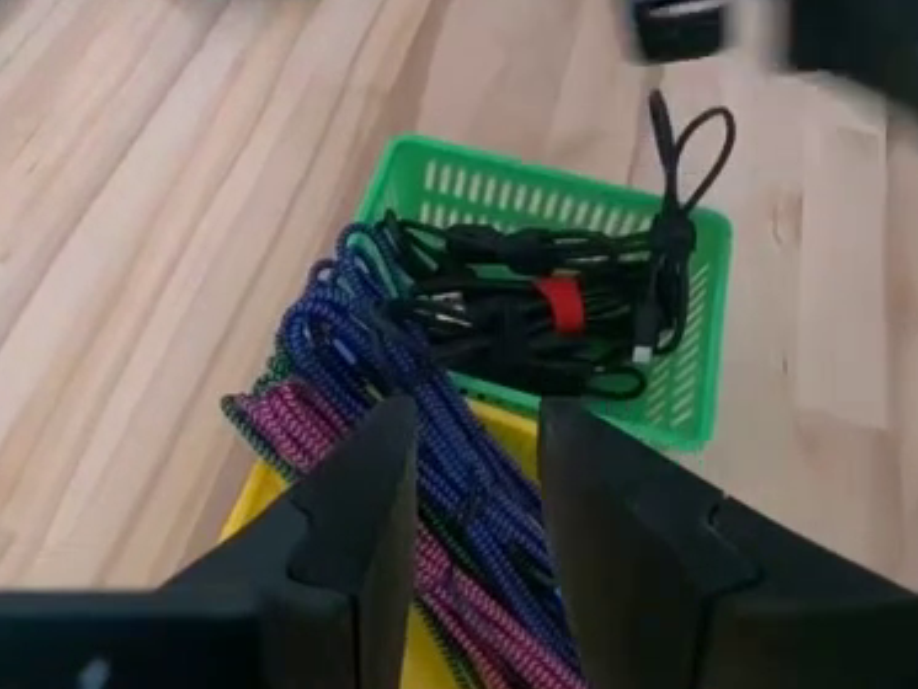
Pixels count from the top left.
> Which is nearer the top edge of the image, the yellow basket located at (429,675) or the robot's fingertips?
the robot's fingertips
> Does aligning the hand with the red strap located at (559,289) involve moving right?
yep
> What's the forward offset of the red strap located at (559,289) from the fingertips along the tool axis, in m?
~0.216 m
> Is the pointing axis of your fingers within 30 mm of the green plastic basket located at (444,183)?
yep
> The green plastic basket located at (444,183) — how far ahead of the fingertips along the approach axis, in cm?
~26.5 cm
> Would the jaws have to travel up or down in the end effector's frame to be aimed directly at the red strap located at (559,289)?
down
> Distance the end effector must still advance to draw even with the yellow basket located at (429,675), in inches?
~4.6 in
